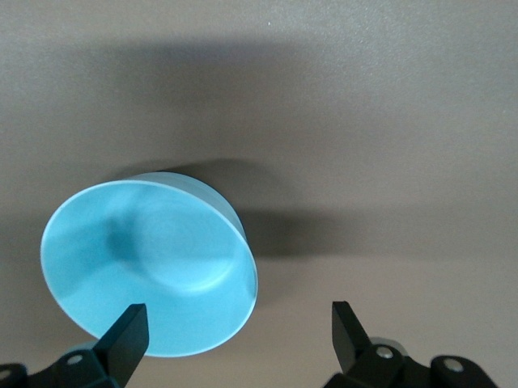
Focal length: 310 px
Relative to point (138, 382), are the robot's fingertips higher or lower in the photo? Higher
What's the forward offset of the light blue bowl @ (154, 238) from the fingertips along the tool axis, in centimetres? 5.5 cm
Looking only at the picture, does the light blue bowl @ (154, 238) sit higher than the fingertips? Yes
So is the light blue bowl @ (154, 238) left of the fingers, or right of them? Left
